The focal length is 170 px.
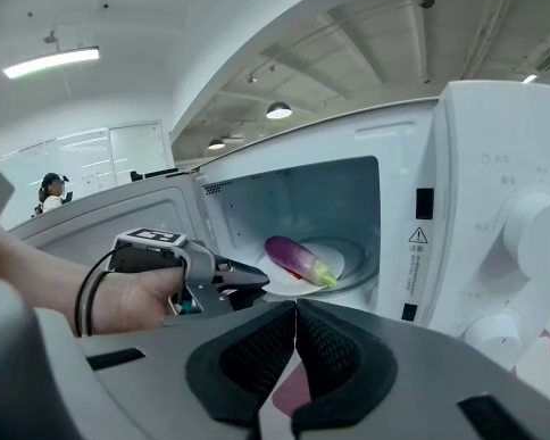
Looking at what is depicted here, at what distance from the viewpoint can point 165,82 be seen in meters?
2.520

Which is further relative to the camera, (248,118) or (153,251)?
(248,118)

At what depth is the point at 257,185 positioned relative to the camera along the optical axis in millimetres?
401

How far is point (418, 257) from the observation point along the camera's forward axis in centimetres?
9.6

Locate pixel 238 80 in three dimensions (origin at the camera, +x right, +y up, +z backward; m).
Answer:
(-0.917, 3.109, -3.204)

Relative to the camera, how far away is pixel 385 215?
107mm

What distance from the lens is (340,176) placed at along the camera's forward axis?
14.35 inches

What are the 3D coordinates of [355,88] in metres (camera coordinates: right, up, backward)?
(2.304, 4.011, -4.013)

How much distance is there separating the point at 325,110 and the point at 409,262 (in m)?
6.640

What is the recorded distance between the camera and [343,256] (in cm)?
30.0

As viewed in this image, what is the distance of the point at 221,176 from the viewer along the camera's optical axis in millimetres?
239

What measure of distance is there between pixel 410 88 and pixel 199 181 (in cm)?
623.0

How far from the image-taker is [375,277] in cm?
21.9

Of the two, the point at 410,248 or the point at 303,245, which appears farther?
the point at 303,245

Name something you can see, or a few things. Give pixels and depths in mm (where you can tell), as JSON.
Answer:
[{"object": "person", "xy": [50, 191]}, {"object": "open white microwave", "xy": [516, 155]}, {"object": "purple eggplant", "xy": [300, 259], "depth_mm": 243}, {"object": "white plate", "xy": [278, 277], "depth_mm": 270}]

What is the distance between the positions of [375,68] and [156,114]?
16.774 feet

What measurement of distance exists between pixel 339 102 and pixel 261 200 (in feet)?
20.786

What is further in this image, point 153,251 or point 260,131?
point 260,131
